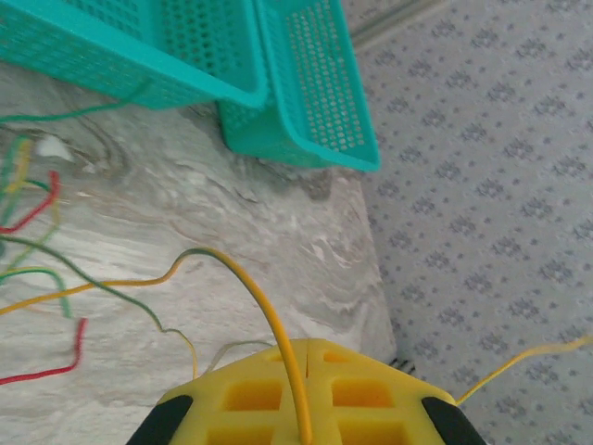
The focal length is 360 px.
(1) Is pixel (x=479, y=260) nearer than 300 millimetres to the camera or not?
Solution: no
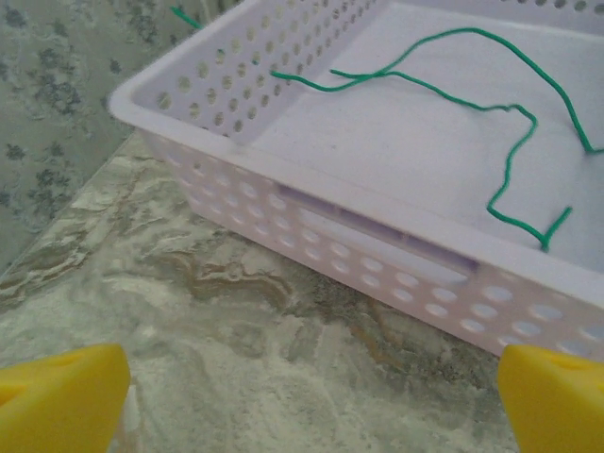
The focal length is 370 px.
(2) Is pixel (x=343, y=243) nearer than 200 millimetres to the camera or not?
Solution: yes
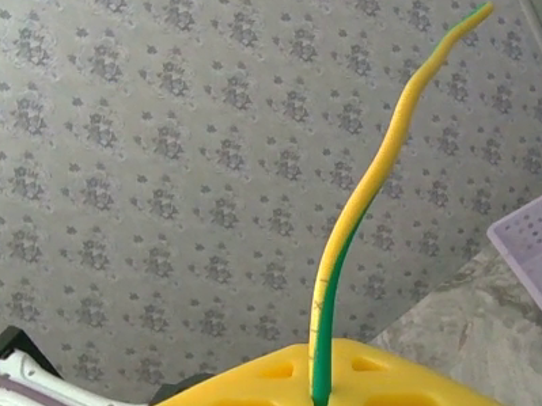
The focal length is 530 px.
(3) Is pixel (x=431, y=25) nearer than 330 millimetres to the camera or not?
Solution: no
